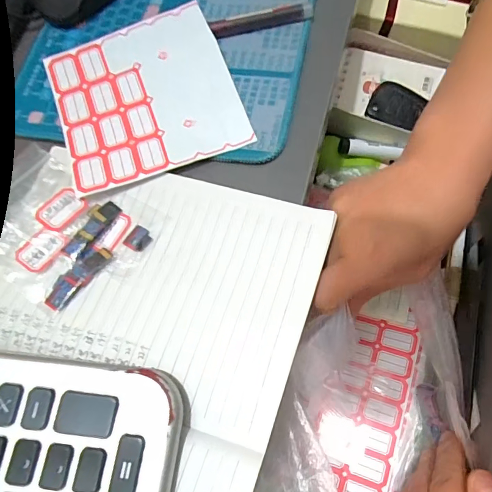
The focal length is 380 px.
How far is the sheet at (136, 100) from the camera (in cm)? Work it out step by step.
Endpoints: (63, 140), (231, 75)
Physical span ≈ 12.2 cm
Span in the image = sqrt((231 - 63)^2 + (140 - 75)^2) = 180 px
Distance from the camera = focal length * physical span / span in the image = 380 * 12.2 / 180 = 25.8 cm
